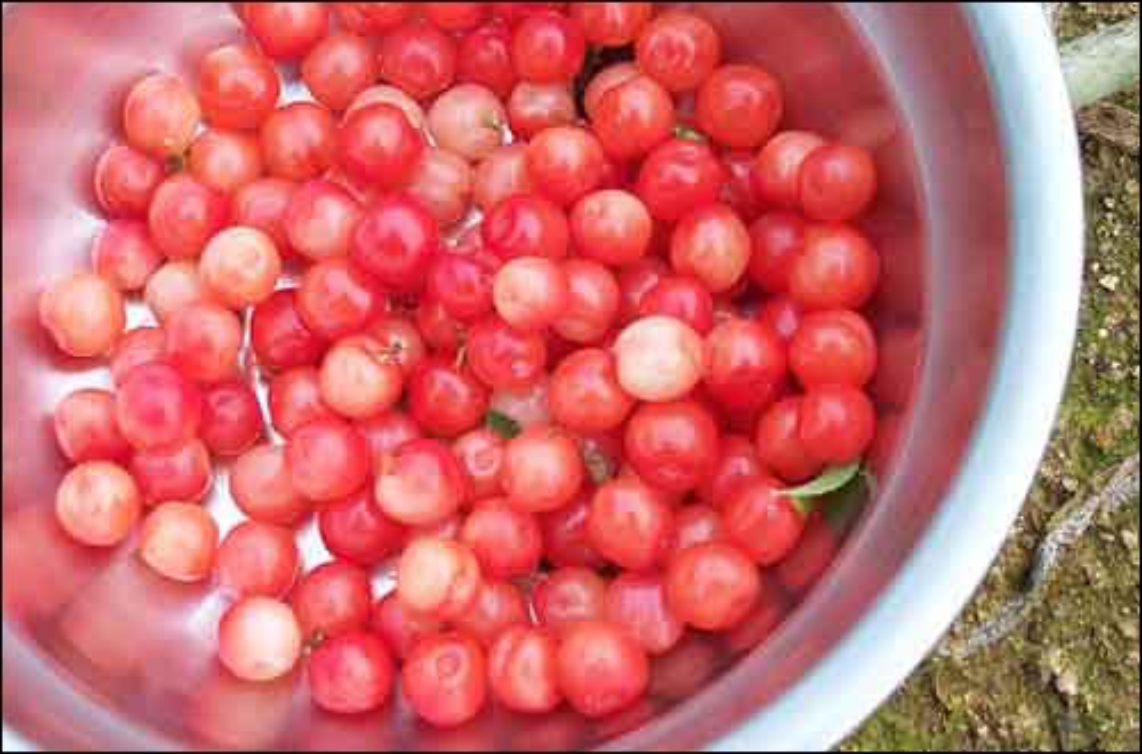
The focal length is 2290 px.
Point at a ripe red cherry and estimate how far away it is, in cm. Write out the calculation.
Pixel: (601, 670)
Endpoints: (567, 631), (631, 702)
Size in pixels = √((631 − 567)² + (702 − 631)²) = 96 px
Physical size ≈ 1.4 cm
Distance = focal length × physical size ÷ size in pixels = 2290 × 1.4 ÷ 96 = 33.4 cm
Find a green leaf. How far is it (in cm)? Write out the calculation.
Pixel: (825, 483)
Endpoints: (786, 494), (859, 467)
Size in pixels = √((859 − 786)² + (494 − 467)²) = 78 px
Physical size ≈ 1.2 cm
Distance = focal length × physical size ÷ size in pixels = 2290 × 1.2 ÷ 78 = 35.2 cm
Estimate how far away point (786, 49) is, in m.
0.38
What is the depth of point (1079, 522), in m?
0.45
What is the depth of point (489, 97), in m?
0.40
